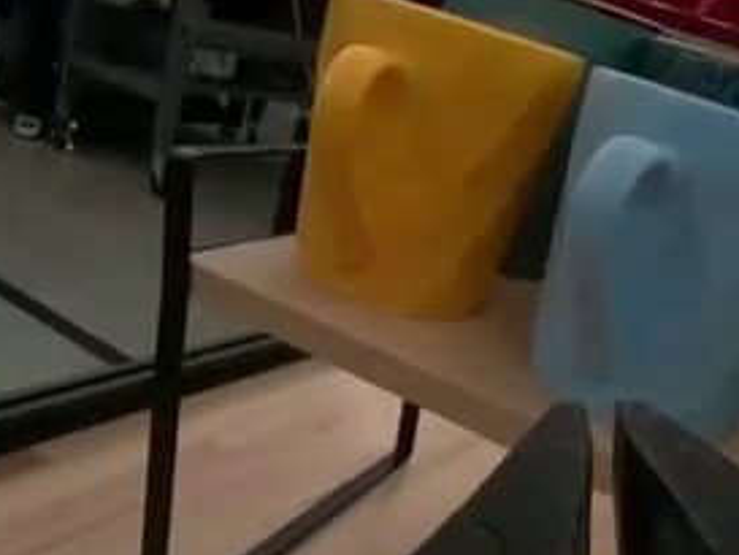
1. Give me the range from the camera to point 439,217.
Point 439,217 sits 291 mm from the camera.
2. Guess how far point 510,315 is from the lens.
In camera coordinates, point 510,315 has a depth of 332 mm.
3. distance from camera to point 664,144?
The depth of point 664,144 is 227 mm.
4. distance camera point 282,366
From the viewpoint of this photo, point 282,366 is 579 mm away.
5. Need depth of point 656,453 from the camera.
In camera coordinates, point 656,453 has a depth of 85 mm.
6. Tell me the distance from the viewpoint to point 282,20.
The scene depth at point 282,20 is 4193 mm.
